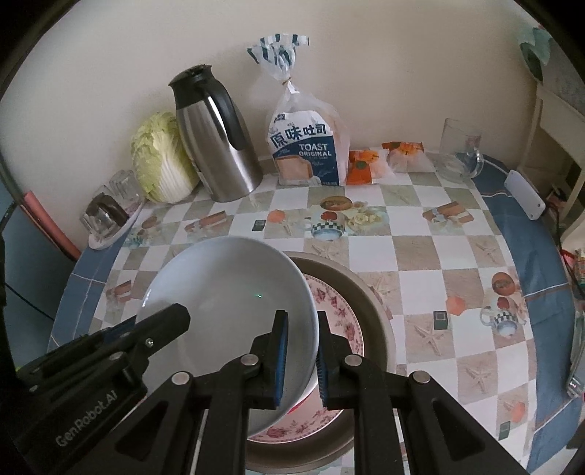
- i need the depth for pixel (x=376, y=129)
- Estimated at 41.9 centimetres.
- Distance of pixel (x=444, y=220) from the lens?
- Pixel (x=444, y=220) sits about 30.9 centimetres away.
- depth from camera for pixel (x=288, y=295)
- 12.9 centimetres.
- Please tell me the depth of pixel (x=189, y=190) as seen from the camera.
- 44.8 centimetres, roughly.
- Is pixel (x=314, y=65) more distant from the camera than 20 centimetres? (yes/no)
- yes
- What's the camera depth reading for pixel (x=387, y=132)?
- Roughly 41.9 centimetres from the viewpoint.
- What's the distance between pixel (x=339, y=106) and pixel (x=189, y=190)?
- My estimate is 37.7 centimetres.
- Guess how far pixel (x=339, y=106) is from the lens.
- Estimated at 38.9 centimetres.
